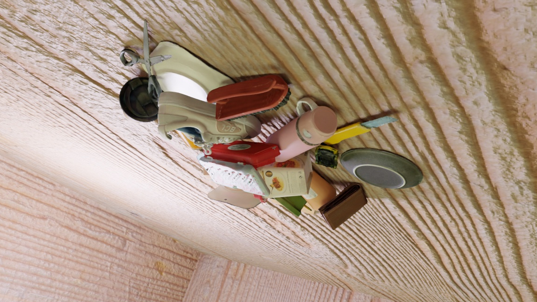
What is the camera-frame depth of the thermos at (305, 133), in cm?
82.8
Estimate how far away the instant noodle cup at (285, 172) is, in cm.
97.2
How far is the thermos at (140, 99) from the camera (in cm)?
91.7
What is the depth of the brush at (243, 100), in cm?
73.6
